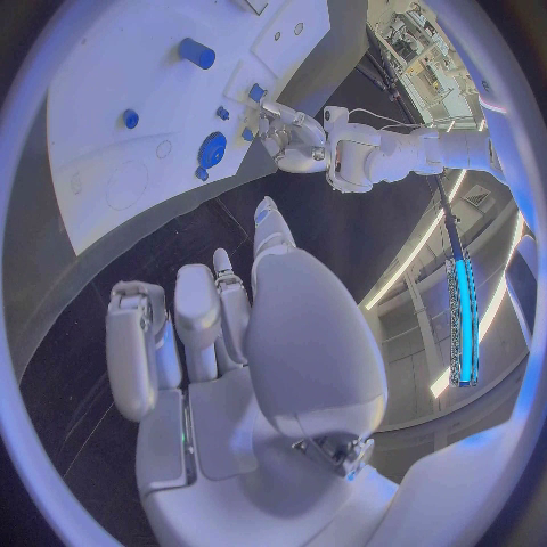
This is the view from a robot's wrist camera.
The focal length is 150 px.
1. Distance to the spot at pixel [170, 266] exceeds distance to the spot at pixel [201, 184] by how much? In millimetres, please.
348 mm.
2. For this image, determine the depth of the spot at pixel [334, 238]. In millimetres, please.
1037 mm.
3. What's the camera's distance to the spot at pixel [357, 244]? In millimetres, please.
1042 mm.
